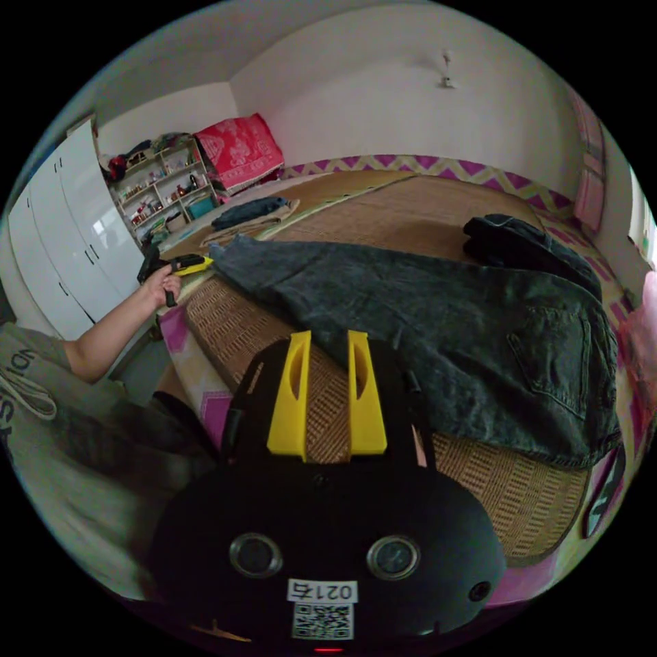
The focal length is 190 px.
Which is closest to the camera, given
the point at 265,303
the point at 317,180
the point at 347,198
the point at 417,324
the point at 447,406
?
the point at 447,406

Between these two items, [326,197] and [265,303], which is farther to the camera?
[326,197]

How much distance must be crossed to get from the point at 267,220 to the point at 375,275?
60.1 centimetres

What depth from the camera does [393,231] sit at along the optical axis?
53.9 centimetres

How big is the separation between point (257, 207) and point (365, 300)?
766 mm

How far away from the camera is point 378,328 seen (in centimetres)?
29.7

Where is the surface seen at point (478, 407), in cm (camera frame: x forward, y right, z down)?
(18.3, 17.5, 8.9)

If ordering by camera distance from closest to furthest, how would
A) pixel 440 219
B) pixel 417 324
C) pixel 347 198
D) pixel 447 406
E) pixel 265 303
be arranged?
pixel 447 406
pixel 417 324
pixel 265 303
pixel 440 219
pixel 347 198

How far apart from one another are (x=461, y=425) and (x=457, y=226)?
0.655 meters

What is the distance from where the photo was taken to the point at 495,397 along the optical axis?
0.186 metres

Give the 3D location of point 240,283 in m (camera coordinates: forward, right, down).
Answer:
(0.455, -0.233, -0.127)

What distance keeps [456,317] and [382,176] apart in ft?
5.272

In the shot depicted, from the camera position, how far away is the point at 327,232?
23.46 inches

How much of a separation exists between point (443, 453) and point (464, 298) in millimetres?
263

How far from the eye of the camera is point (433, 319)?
0.945ft

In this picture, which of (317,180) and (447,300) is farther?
(317,180)

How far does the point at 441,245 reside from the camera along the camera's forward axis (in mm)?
456

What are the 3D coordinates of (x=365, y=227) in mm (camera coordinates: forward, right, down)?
(583, 111, -351)

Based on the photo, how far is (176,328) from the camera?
436 millimetres

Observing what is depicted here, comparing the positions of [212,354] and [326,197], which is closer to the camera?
[212,354]

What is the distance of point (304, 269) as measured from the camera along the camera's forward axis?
0.443 m

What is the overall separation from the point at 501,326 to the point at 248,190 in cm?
303.4

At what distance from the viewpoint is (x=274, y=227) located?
0.698 meters
